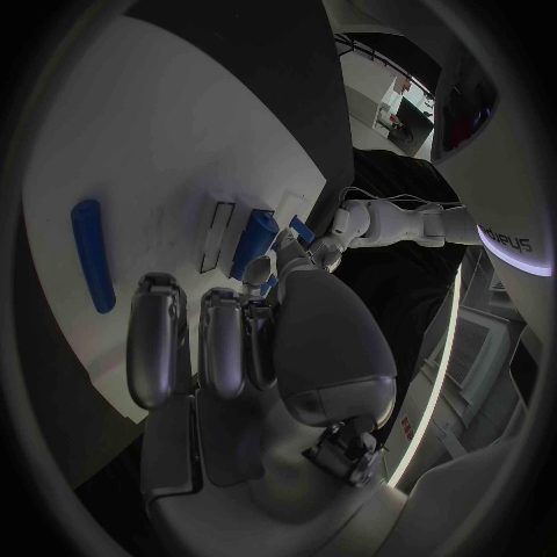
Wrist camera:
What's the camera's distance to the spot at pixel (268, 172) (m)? About 0.143 m from the camera.
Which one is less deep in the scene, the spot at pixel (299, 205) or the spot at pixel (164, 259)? The spot at pixel (164, 259) is closest.
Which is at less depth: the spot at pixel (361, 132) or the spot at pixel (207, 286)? The nearer one is the spot at pixel (207, 286).
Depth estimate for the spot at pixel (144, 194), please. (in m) It's roughly 0.064 m from the lens.
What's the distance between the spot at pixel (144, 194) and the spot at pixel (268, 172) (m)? Somewhere around 0.114 m.
